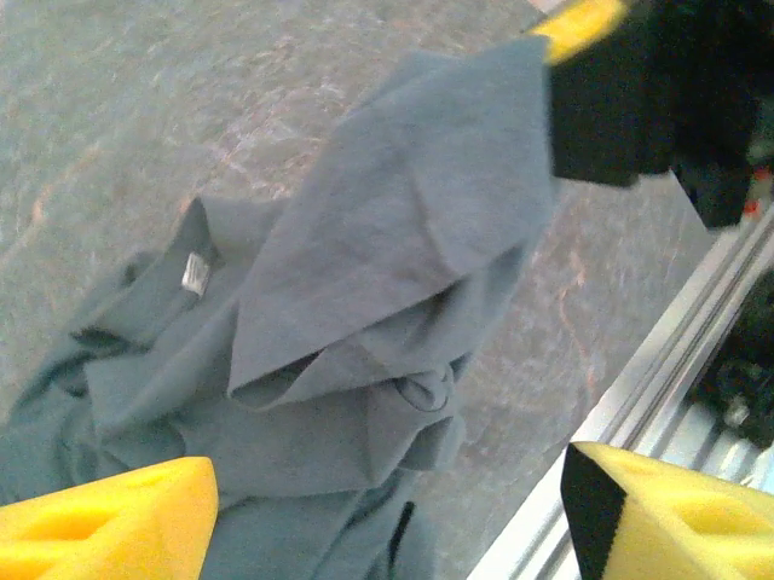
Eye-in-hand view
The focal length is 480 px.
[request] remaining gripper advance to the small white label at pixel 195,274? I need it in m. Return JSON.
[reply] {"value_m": 0.201}
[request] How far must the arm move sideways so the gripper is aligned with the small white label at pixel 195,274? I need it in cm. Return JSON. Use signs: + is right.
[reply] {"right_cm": -12.1}
